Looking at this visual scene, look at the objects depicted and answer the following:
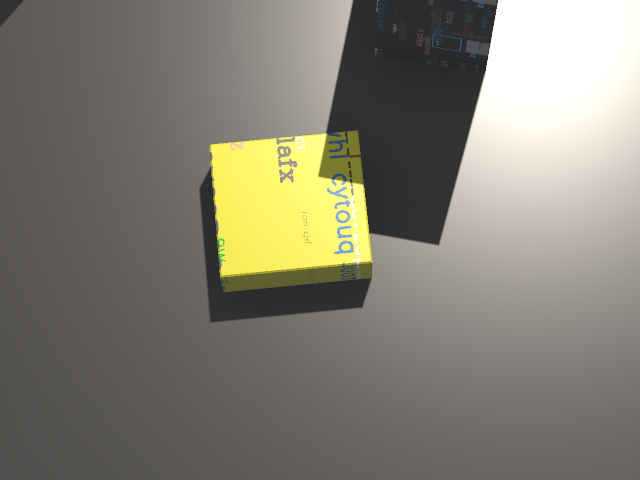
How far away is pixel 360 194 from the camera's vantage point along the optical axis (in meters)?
0.95

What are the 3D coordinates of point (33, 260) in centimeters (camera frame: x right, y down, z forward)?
(-14.7, 1.1, 97.0)

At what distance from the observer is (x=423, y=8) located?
93.5 centimetres

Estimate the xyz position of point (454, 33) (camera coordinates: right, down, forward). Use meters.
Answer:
(0.068, -0.105, 0.956)

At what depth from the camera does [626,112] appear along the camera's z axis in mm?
989

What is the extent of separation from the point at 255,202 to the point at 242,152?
2.8 cm

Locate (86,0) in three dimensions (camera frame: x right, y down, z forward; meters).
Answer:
(-0.126, -0.129, 1.014)

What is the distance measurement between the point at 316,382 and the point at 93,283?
0.413ft

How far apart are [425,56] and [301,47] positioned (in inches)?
2.64

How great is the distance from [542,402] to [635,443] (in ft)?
0.16

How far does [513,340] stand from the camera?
95.2 cm

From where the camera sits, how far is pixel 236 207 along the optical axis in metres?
0.95

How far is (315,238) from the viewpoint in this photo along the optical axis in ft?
3.09

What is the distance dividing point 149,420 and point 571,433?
21.0cm

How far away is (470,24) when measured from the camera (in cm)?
94.2

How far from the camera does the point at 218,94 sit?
1.00 meters

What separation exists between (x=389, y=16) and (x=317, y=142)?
2.88 inches

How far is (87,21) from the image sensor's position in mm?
1011
